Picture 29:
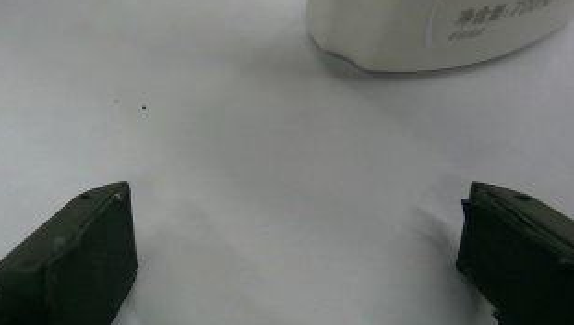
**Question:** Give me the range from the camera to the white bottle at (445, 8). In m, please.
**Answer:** Around 0.108m

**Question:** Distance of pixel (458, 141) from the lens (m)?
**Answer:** Around 0.122m

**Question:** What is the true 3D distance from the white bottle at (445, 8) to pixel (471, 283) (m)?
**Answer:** Around 0.071m

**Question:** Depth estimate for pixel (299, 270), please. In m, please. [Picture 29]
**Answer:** Around 0.100m

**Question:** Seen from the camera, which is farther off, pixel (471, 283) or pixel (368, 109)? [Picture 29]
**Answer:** Pixel (368, 109)

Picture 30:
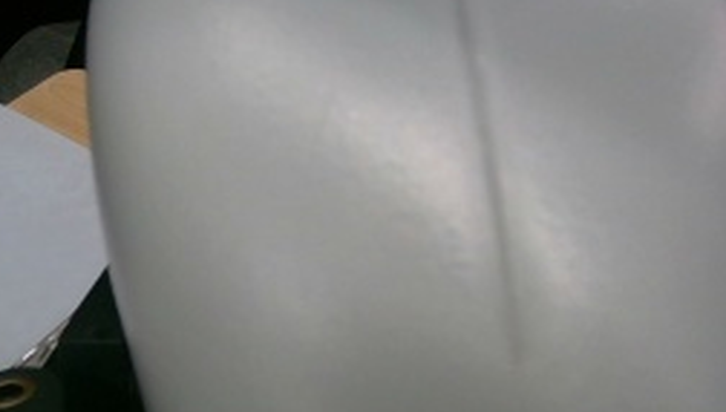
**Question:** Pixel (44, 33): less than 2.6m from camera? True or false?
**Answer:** True

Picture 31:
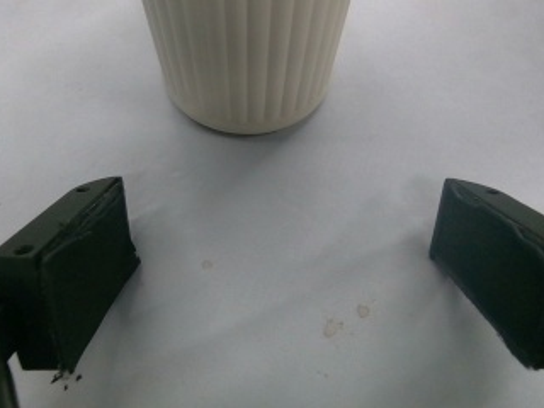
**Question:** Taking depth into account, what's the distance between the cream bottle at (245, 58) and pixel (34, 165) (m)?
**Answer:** Around 0.073m

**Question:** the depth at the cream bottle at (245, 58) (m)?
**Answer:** Around 0.090m

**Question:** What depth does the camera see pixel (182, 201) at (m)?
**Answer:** Around 0.107m

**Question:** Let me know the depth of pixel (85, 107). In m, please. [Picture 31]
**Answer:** Around 0.119m

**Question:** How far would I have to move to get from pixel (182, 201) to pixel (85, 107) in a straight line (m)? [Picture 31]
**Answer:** Around 0.049m

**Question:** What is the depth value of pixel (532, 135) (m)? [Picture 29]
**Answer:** Around 0.124m

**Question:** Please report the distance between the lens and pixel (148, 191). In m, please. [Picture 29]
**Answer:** Around 0.109m

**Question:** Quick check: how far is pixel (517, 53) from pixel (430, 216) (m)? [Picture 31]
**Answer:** Around 0.079m

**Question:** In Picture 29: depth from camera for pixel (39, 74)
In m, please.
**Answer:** Around 0.127m

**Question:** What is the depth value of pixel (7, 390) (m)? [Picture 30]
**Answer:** Around 0.068m

